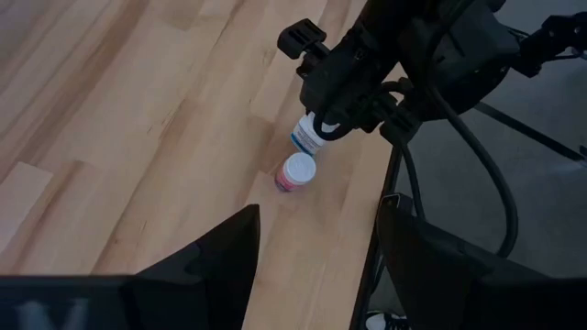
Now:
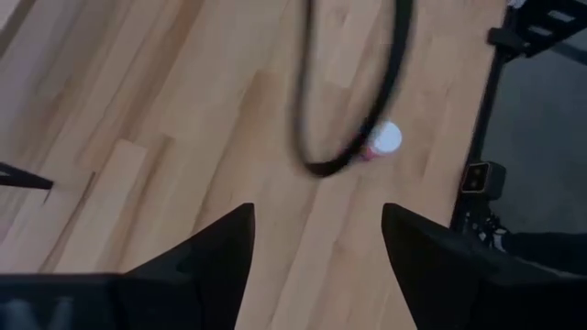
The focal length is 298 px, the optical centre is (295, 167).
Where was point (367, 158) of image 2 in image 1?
[286, 188]
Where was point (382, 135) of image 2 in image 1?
[297, 166]
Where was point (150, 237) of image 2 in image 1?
[43, 272]
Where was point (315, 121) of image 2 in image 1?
[239, 152]
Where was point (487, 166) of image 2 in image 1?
[398, 196]
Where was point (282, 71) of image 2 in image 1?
[208, 103]
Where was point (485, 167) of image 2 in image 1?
[396, 197]
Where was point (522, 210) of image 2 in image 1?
hidden
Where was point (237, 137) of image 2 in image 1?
[156, 164]
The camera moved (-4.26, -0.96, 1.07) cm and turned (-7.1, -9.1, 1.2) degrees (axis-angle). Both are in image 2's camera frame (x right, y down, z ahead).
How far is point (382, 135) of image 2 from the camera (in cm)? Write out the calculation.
Same point in image 1: (297, 166)
Lens distortion: small
Corrected for the turn = (297, 166) rotated by (7.1, 9.1, -1.2) degrees = (345, 128)
Shift in x = 345 - 382 = -37 px
Pixels from centre = 345 - 295 = 50 px
Depth = (focal length * move right - pixels from centre * move ahead) / shift = (298 * (-4.26) - 50 * 1.07) / (-37) = (-1269.48 - 53.5) / (-37) = -1322.98 / (-37) = 35.8 cm
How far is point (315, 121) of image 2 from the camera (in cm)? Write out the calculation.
Same point in image 1: (239, 152)
Lens distortion: small
Corrected for the turn = (239, 152) rotated by (7.1, 9.1, -1.2) degrees = (286, 116)
Shift in x = 286 - 315 = -29 px
Pixels from centre = 286 - 295 = -9 px
Depth = (focal length * move right - pixels from centre * move ahead) / shift = (298 * (-4.26) - (-9) * 1.07) / (-29) = (-1269.48 - (-9.63)) / (-29) = -1259.85 / (-29) = 43.4 cm
